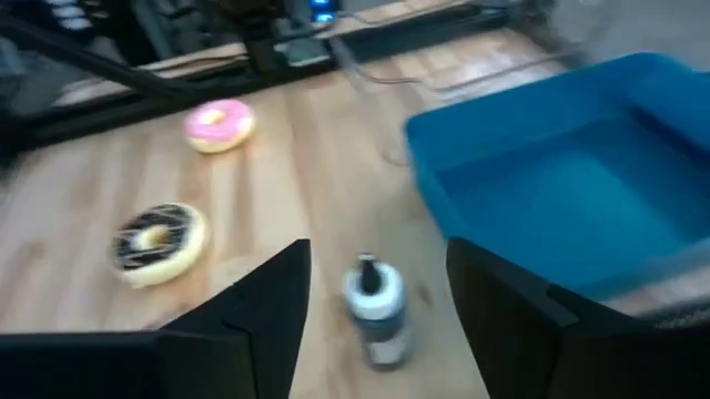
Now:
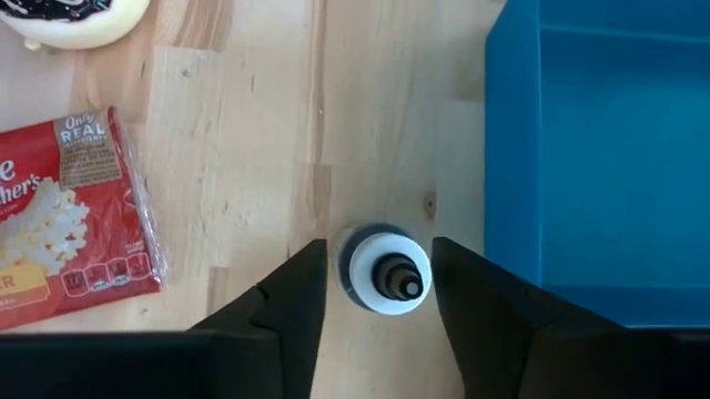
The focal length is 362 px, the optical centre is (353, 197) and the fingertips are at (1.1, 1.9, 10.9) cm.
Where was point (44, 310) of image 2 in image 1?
out of view
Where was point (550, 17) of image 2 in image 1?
[437, 161]
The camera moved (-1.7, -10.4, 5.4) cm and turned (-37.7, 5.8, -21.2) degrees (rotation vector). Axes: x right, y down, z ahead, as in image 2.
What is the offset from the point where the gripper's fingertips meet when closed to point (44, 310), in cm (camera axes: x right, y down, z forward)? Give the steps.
Match in image 1: out of view, so can't triangulate
Estimated depth ≈ 18.4 cm
Right of the camera ≈ -15.9 cm
Down from the camera ≈ 5.9 cm
Offset = (right, down, depth) - fingertips = (-15.9, 5.9, 18.4) - (1.1, 1.9, 10.9) = (-17.0, 4.0, 7.5) cm
Would closing now pinch that exact spot? no
